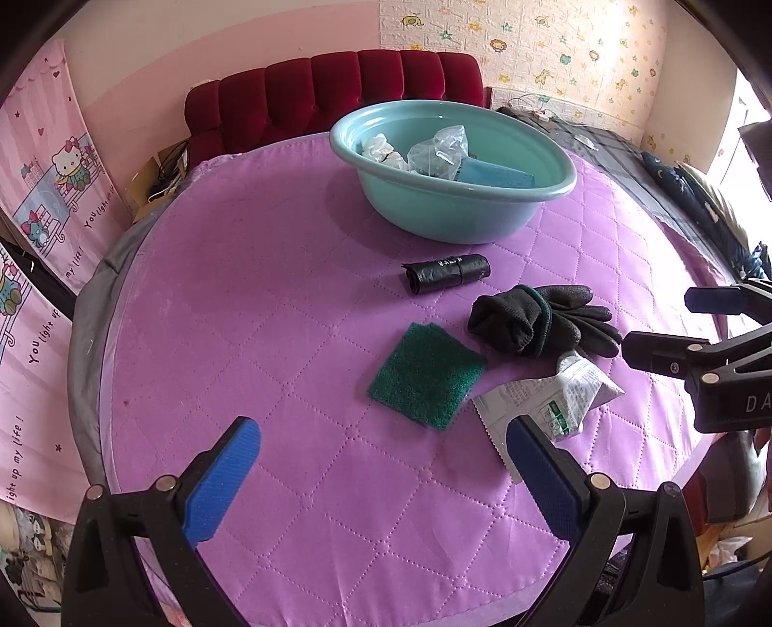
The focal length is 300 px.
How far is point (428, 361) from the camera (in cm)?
21.8
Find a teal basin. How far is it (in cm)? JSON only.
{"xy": [438, 210], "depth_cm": 23.8}
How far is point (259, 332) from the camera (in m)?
0.24
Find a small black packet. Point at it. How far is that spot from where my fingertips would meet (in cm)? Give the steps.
Where the fingertips would meet: pixel (380, 411), depth ≈ 13.1 cm
Small black packet: pixel (435, 275), depth ≈ 24.4 cm
Ahead = object depth - fingertip depth = 24.4 - 13.1 = 11.3 cm
Right of the fingertips ≈ 4.6 cm
Down from the fingertips ≈ -8.4 cm
Distance = √(ahead² + right² + down²) = √(11.3² + 4.6² + (-8.4)²) = 14.8 cm
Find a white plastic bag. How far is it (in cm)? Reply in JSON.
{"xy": [435, 157], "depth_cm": 26.3}
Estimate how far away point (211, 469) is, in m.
0.07
